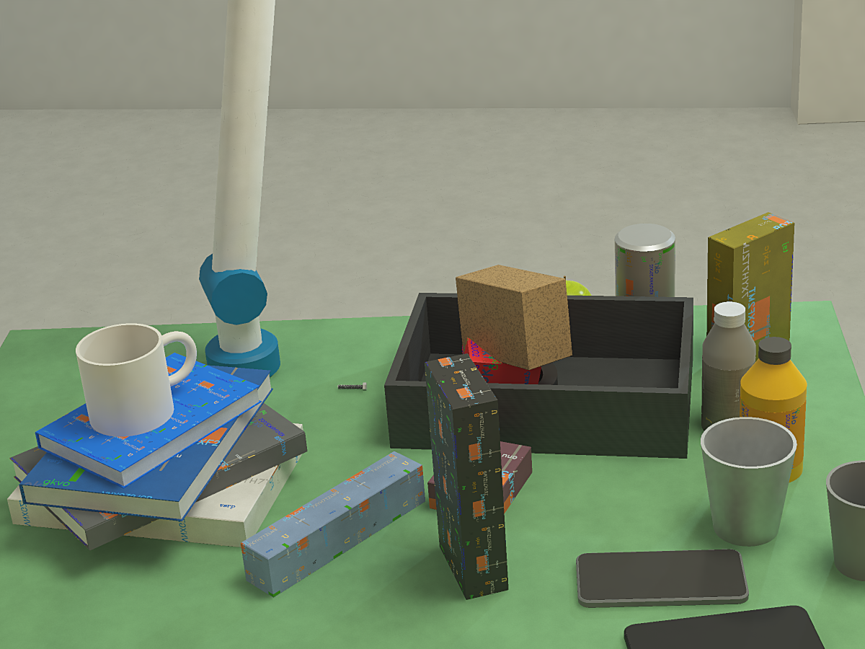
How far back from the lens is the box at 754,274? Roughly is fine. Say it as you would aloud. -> one hundred sixty-nine centimetres
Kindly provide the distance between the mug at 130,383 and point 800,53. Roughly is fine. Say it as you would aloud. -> three hundred forty-seven centimetres
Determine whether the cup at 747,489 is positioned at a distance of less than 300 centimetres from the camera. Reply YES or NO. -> YES
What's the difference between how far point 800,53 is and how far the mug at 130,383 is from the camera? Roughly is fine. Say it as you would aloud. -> three hundred nine centimetres
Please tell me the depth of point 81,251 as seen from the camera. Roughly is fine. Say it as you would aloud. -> four hundred twenty-eight centimetres
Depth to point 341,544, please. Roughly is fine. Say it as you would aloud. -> one hundred forty-nine centimetres
